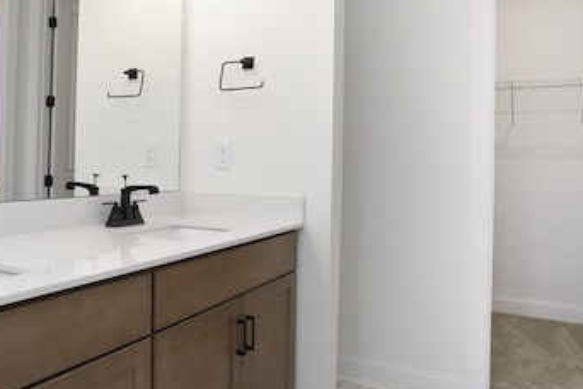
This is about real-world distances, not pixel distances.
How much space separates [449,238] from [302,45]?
3.83 feet

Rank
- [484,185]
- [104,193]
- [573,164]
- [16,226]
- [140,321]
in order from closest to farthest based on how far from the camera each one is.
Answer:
[140,321] < [16,226] < [104,193] < [484,185] < [573,164]

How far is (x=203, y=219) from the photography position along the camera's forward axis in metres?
2.08

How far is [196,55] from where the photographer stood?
2216mm

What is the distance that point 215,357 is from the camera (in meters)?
1.51

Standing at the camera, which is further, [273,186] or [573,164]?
[573,164]

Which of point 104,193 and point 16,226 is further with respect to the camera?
point 104,193

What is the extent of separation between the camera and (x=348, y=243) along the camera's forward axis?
9.17 ft

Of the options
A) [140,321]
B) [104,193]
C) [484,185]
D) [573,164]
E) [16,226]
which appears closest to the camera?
[140,321]

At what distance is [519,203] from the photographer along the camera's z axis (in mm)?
4095

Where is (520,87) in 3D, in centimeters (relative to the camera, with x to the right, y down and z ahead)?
(161, -77, 403)

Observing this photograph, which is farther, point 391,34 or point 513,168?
point 513,168

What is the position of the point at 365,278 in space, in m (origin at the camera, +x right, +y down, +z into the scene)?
(0.35, 0.41, 2.77)

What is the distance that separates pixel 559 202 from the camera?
13.1 ft

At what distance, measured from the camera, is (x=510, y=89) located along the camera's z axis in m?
4.05

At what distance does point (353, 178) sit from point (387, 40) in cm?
70

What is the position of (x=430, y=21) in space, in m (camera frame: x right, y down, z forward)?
(0.64, -0.82, 2.58)

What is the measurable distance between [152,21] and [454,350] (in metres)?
1.99

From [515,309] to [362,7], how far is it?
101 inches

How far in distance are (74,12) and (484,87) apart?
1771mm

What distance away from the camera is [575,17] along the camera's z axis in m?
3.90

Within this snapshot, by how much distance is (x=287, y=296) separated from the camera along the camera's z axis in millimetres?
1975

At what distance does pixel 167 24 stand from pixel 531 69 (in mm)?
2901
